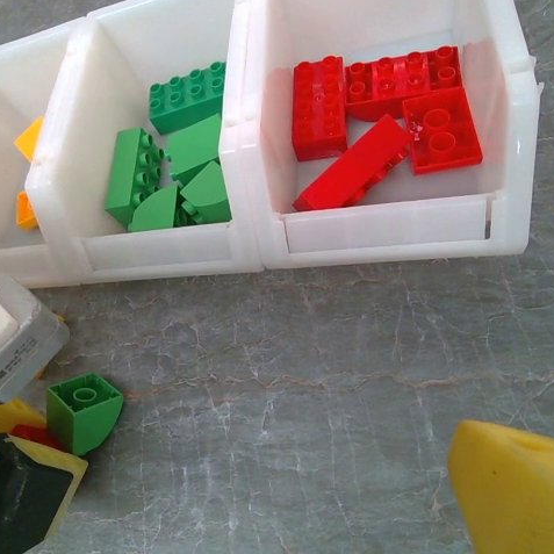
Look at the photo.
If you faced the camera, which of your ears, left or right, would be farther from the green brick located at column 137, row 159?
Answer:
left
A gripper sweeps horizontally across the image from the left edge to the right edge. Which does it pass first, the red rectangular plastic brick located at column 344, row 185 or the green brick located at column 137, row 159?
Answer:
the green brick
